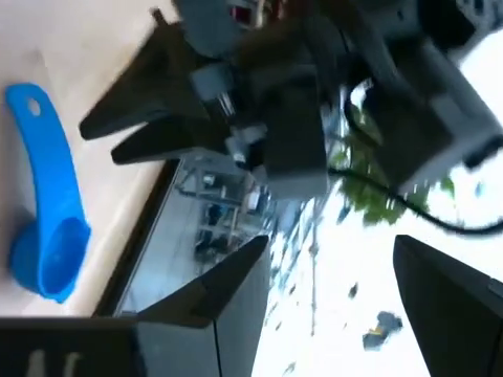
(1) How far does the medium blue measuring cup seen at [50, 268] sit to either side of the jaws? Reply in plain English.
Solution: Estimate: 16.5 centimeters left.
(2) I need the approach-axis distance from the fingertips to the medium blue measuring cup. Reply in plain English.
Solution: 8.3 centimeters from the fingertips.
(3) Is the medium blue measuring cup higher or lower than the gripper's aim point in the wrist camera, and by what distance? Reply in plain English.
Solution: Target offset 6.3 centimeters down.
